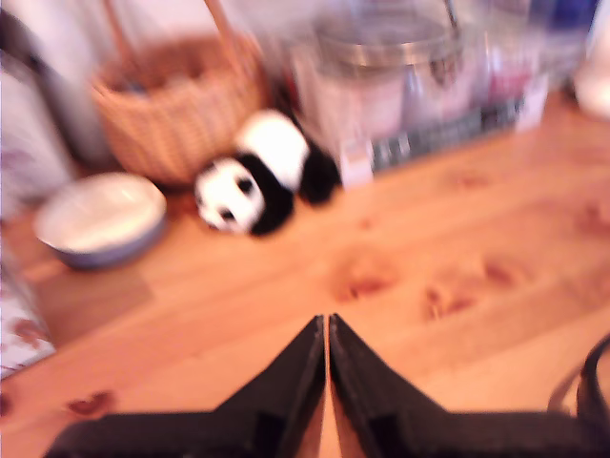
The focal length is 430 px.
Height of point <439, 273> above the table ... 0 mm
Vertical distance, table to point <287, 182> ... 27 mm
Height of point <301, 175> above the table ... 31 mm
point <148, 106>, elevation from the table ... 116 mm
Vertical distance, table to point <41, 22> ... 175 mm
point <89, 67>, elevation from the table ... 117 mm
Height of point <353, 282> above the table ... 0 mm
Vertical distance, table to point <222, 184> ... 54 mm
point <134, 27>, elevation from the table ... 144 mm
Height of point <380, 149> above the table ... 37 mm
